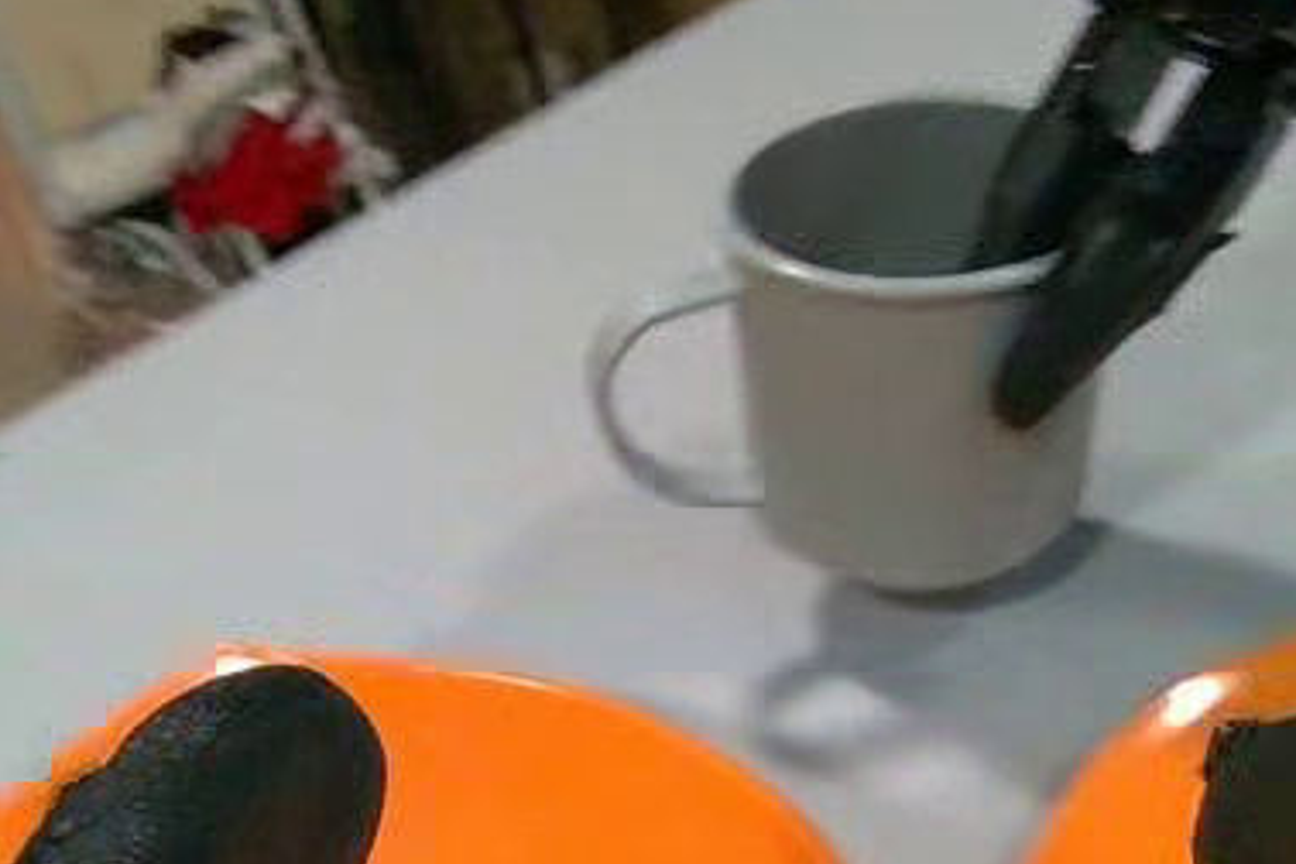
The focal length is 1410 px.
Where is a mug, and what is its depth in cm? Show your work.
Location: (886, 471)
Edge pixels: (778, 139), (890, 588)
Size in pixels = √((890 - 778)² + (588 - 139)²) = 463 px
Real size ≈ 9.8 cm
Depth = focal length · real size / size in pixels = 1410 · 9.8 / 463 = 29.8 cm
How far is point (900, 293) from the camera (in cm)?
25.6
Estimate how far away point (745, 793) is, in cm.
23.8
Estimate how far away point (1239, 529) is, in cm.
31.9
